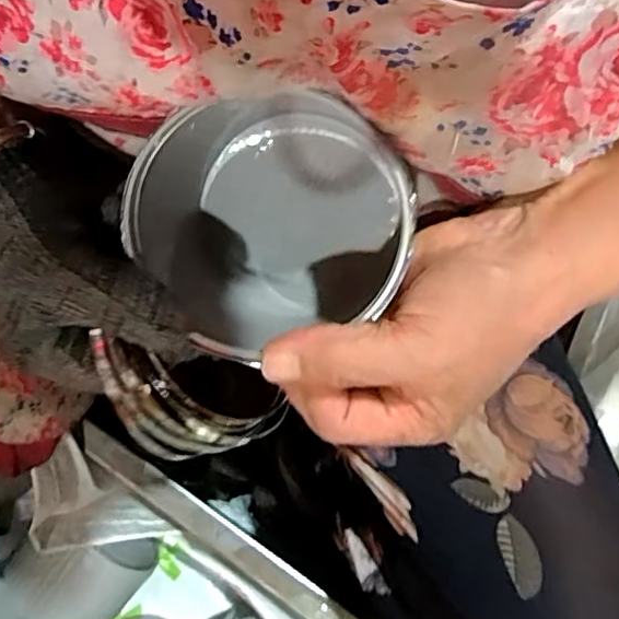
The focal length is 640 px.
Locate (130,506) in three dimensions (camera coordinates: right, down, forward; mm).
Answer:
(-147, 157, 534)

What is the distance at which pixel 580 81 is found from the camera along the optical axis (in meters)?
0.192

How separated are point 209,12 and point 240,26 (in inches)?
0.40

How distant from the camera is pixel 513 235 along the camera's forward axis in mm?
250

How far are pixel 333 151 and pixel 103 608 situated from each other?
0.441 metres

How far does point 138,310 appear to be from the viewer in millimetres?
234

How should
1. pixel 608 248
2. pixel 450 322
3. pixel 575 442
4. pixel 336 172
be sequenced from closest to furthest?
pixel 450 322, pixel 608 248, pixel 336 172, pixel 575 442

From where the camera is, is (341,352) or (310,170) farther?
(310,170)

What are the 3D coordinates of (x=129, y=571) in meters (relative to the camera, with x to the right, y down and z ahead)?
(-0.154, 0.216, 0.562)

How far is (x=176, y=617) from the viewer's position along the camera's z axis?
0.641 m

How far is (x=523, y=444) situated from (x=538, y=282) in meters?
0.131

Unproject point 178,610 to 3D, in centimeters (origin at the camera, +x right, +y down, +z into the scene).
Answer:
(-12.7, 27.9, 64.1)

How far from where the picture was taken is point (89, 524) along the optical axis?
1.653ft

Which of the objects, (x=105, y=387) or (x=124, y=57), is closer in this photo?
(x=124, y=57)

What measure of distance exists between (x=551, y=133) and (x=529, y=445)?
177 mm

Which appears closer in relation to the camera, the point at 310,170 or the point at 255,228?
the point at 310,170

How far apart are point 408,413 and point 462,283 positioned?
0.057 metres

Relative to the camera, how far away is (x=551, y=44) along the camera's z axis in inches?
6.84

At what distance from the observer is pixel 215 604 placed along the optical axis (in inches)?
25.15

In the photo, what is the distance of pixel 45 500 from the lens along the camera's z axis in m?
0.449

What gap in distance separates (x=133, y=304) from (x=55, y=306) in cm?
2.9

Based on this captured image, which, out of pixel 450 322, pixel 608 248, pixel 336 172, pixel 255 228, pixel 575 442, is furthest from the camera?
pixel 255 228

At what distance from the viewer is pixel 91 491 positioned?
1.619ft
